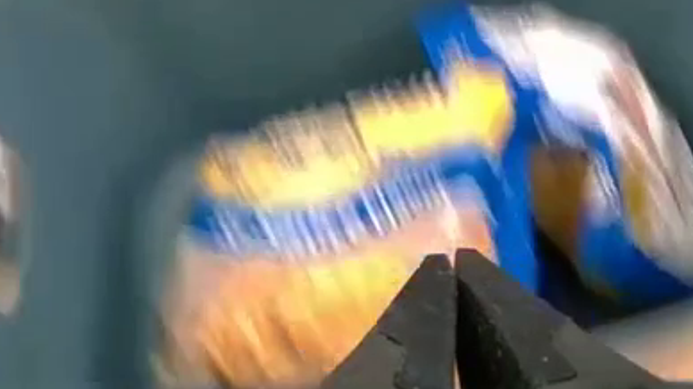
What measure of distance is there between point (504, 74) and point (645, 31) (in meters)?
0.08

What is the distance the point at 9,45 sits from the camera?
20.1 cm

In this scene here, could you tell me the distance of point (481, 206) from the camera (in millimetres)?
185

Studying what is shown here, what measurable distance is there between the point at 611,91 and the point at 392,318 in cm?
15.8

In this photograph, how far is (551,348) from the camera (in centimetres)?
6.7

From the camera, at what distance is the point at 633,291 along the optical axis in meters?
0.19

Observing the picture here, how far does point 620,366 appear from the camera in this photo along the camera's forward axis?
0.06m

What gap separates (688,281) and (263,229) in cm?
14.7

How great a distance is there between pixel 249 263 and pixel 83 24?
11.3 centimetres

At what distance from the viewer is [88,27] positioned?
0.743 ft

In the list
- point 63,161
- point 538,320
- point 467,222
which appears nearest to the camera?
point 538,320

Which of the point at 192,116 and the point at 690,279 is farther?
the point at 192,116

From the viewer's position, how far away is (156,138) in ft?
0.88

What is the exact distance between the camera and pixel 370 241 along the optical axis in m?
0.19

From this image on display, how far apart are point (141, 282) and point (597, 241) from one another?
0.587 ft

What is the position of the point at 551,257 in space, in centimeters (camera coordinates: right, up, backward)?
(7.9, -2.4, -21.7)

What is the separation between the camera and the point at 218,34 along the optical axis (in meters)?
0.25

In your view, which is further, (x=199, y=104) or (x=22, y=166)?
(x=199, y=104)

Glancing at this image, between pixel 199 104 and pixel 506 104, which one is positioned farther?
pixel 199 104

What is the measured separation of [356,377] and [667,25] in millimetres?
232

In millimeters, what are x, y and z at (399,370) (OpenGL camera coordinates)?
(6, -19, -64)

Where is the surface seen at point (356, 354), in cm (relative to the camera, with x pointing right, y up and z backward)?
(0.1, -1.9, -6.9)

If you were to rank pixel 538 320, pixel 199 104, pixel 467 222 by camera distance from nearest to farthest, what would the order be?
pixel 538 320 → pixel 467 222 → pixel 199 104
